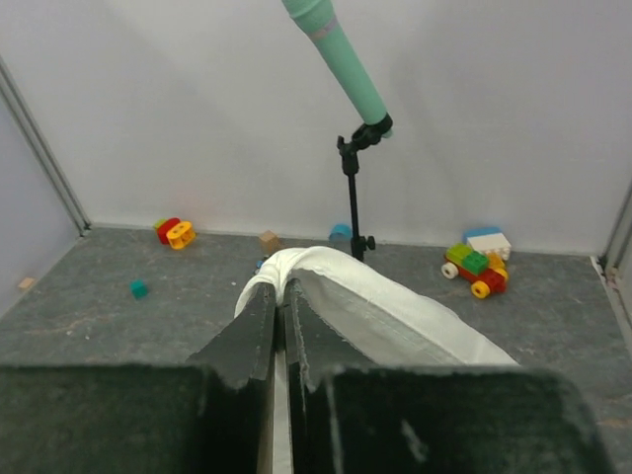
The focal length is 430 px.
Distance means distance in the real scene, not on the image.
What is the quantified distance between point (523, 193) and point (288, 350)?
0.78 meters

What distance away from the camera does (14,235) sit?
923 mm

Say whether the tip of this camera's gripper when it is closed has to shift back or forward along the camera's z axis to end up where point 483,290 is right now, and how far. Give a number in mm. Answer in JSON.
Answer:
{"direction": "forward", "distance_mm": 568}

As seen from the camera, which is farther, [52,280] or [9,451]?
[52,280]

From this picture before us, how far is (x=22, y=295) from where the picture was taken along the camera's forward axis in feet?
2.87

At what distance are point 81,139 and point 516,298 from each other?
3.089 feet

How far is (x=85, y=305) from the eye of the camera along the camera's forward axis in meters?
0.83

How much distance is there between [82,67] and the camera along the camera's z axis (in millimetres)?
816

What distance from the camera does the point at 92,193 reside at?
3.363 feet

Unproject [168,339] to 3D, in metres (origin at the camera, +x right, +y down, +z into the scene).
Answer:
(-0.261, 0.181, 0.735)

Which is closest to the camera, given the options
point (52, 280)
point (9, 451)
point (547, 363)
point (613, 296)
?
point (9, 451)

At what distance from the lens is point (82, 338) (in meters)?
0.76

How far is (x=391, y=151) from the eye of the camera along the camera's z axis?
0.78 meters

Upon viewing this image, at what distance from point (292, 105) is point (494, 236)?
1.430ft

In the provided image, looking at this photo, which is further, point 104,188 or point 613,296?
point 104,188

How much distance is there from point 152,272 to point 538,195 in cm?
75.6

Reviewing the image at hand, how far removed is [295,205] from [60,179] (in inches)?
23.80

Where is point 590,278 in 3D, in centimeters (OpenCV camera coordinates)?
(45.3, 7.0, 73.8)

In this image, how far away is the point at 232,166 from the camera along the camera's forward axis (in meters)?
0.88

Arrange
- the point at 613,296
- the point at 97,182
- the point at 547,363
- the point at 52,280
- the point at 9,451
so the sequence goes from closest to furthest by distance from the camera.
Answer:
the point at 9,451, the point at 547,363, the point at 613,296, the point at 52,280, the point at 97,182

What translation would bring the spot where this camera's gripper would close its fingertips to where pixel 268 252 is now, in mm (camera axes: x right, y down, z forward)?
(-89, 15, 740)

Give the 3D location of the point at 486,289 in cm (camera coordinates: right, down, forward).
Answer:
(27.6, 8.6, 71.5)

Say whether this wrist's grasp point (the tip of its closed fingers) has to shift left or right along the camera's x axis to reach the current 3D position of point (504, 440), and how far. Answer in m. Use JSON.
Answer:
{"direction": "right", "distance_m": 0.026}

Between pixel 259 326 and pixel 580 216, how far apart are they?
82.1 centimetres

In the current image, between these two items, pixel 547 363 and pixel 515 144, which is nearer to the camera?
pixel 547 363

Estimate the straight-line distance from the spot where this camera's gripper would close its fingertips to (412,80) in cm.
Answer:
62.9

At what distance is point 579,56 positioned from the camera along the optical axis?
24.46 inches
